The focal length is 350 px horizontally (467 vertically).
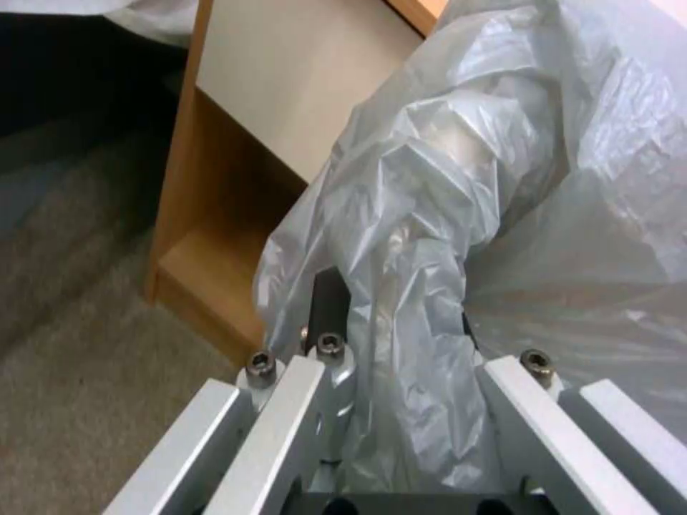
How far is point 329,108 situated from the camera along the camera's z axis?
0.316 metres

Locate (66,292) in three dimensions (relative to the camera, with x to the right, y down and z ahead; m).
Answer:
(-0.367, 0.035, 0.453)

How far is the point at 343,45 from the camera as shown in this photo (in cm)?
29.0

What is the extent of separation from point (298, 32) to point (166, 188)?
0.757ft

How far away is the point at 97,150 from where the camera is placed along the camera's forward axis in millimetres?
590

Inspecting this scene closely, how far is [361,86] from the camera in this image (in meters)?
0.299

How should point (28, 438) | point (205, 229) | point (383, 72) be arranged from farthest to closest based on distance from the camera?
point (205, 229) → point (28, 438) → point (383, 72)

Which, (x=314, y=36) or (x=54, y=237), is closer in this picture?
(x=314, y=36)

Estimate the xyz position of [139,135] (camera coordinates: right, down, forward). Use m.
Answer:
(-0.390, -0.173, 0.656)

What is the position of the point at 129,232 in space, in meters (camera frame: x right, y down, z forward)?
(-0.338, -0.028, 0.541)

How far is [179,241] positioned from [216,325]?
0.355 feet

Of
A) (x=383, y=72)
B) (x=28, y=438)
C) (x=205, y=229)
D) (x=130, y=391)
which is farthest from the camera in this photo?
(x=205, y=229)

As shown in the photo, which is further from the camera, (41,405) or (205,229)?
(205,229)

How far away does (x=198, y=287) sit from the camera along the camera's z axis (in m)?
0.482

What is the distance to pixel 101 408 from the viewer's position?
408mm

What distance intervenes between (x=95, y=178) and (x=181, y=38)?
30.3cm

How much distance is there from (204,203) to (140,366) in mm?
190

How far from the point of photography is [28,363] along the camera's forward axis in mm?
393

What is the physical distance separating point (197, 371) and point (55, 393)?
156 mm

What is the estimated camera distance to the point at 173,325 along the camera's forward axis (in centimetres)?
50.2

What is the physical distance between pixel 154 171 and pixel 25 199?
198 mm

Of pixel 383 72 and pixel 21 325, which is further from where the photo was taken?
pixel 21 325

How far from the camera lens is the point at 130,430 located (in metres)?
0.412
